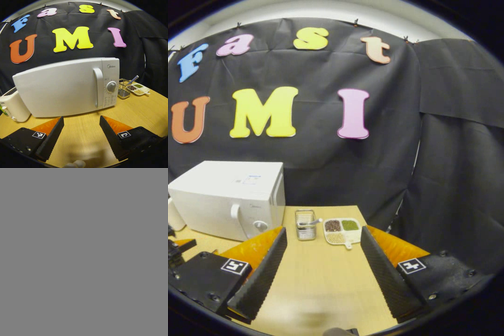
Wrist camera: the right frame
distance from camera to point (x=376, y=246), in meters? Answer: roughly 0.098 m
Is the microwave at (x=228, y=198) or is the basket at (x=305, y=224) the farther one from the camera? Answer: the basket
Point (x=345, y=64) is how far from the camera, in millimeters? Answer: roughly 646 mm
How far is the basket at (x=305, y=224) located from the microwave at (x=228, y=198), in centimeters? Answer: roughly 34.1 cm
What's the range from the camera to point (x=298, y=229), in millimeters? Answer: roughly 541 mm
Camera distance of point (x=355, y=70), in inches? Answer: roughly 26.3 in
